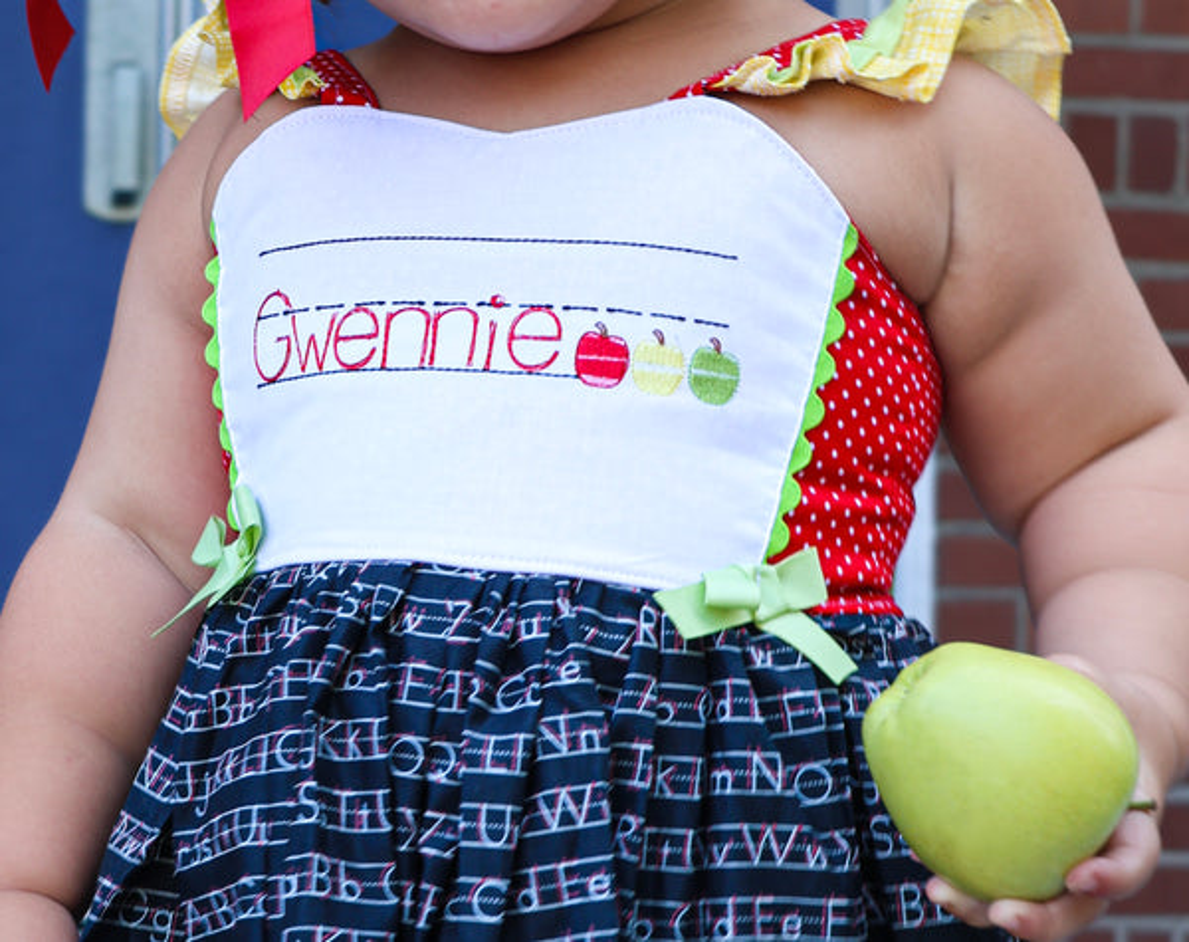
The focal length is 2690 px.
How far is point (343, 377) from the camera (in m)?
0.844
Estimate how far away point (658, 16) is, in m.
0.884
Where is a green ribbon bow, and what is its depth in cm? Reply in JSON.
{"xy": [761, 607], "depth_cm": 80.8}
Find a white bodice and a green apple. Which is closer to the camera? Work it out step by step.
White bodice: at (524, 336), depth ≈ 82.5 cm
Green apple: at (999, 768), depth ≈ 72.5 cm
Comparison: 72.5 < 82.5
Answer: green apple
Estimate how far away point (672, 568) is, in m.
0.810
